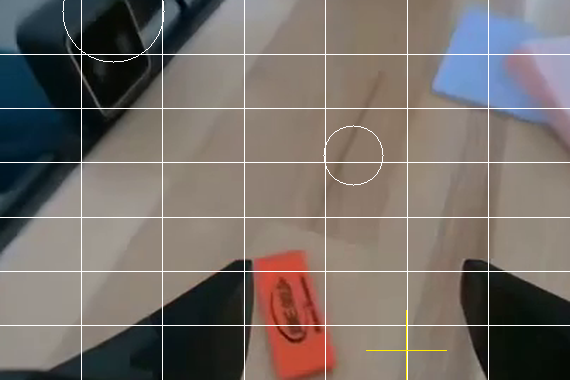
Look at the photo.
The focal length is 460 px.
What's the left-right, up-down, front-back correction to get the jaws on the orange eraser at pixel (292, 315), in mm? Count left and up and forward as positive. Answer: [18, -40, 41]
